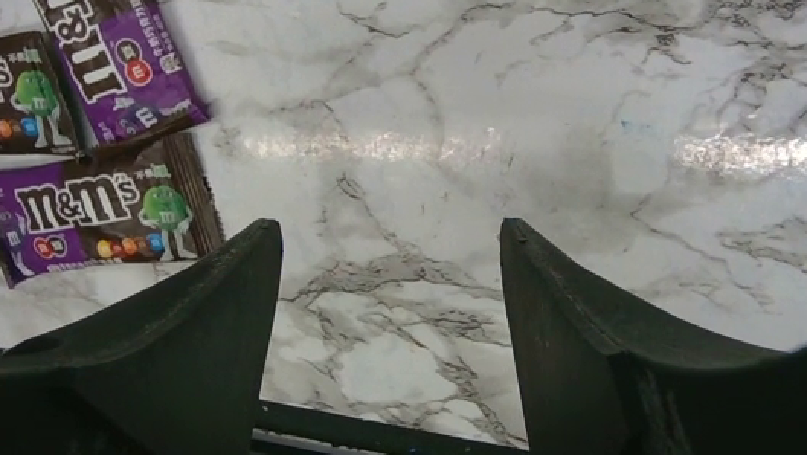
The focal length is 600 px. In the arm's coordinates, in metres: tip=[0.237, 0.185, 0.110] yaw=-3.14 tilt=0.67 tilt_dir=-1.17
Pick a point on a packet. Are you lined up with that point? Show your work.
Packet: pixel (136, 206)
Where the gripper would land if lowered vertically: (469, 144)
Offset right in the image ≈ -0.159 m
Offset up in the image ≈ -0.038 m
Image right, in the arm's axes = (cos(yaw), sin(yaw)) = (cos(-3.14), sin(-3.14)) = (-1.000, -0.002)
Image up, in the arm's axes = (-sin(yaw), cos(yaw)) = (0.002, -1.000)
Move = offset right × image right + offset up × image up = -0.159 × (-1.000, -0.002) + (-0.038) × (0.002, -1.000) = (0.159, 0.038) m
Goal = tip + move = (0.237, 0.185) + (0.159, 0.038) = (0.396, 0.223) m
Length of the move = √(0.159² + 0.038²) = 0.163 m
Lined up (within 0.02 m)? 0.163 ≥ 0.02, so no
